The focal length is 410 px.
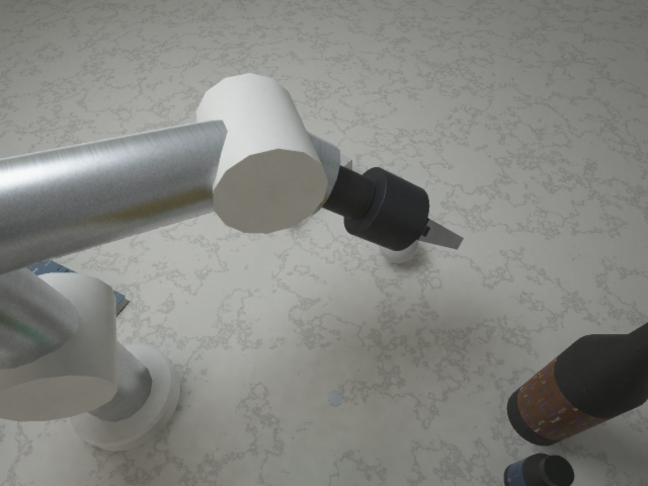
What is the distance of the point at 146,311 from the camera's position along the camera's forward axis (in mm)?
666

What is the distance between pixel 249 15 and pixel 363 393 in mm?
1166

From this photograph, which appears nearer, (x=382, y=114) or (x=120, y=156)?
(x=120, y=156)

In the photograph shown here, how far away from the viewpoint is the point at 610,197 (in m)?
0.792

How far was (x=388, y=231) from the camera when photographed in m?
0.438

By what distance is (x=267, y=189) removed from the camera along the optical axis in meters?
0.364

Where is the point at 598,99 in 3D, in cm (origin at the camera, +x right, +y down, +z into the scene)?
(65.5, -34.1, 97.5)

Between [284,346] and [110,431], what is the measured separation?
0.819 feet

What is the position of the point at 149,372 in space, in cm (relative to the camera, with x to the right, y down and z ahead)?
(-24.4, 18.0, 57.1)

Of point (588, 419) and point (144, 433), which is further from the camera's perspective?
point (144, 433)

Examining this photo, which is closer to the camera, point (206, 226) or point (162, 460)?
point (162, 460)

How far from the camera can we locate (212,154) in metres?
0.342

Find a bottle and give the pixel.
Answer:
(540, 472)

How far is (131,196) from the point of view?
0.314m

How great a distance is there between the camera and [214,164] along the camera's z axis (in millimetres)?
343

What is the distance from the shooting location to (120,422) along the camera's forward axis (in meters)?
0.533

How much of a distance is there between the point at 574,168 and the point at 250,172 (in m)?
0.767

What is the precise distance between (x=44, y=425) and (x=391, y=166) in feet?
2.390
